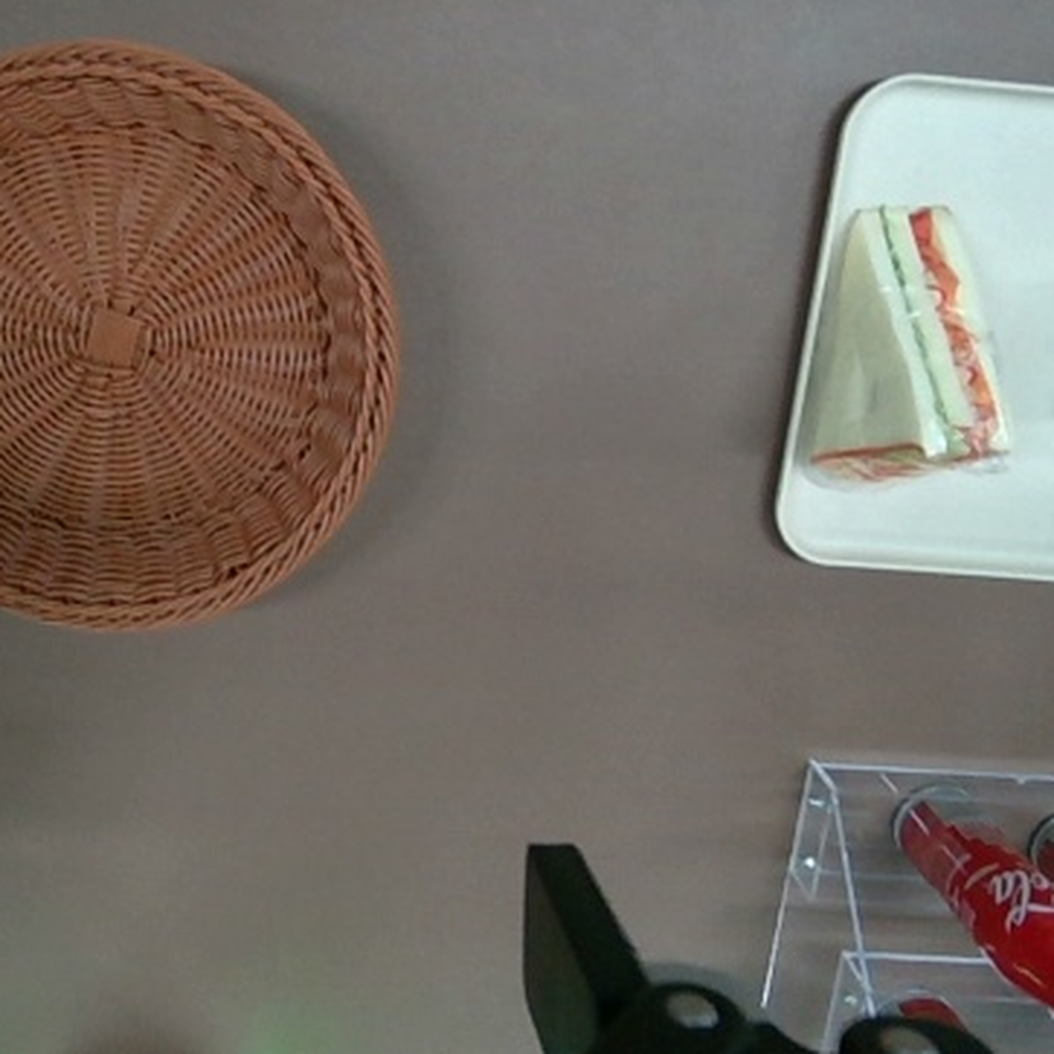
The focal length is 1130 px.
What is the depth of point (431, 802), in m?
0.672
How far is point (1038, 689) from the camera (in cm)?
65.8
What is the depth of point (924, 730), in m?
0.664
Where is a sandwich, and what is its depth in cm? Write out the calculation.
Position in the image: (907, 393)
Edges: (814, 355), (985, 325)
Size in pixels = √((985 - 814)² + (355 - 325)²) = 174 px
Real size ≈ 8.5 cm
Depth = focal length × real size / size in pixels = 1130 × 8.5 / 174 = 55.2 cm
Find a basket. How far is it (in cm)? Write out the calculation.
Position in the image: (105, 335)
Edges: (101, 45), (101, 628)
Size in pixels = 628 - 45 = 583 px
Real size ≈ 28.9 cm
Depth = focal length × real size / size in pixels = 1130 × 28.9 / 583 = 56.0 cm
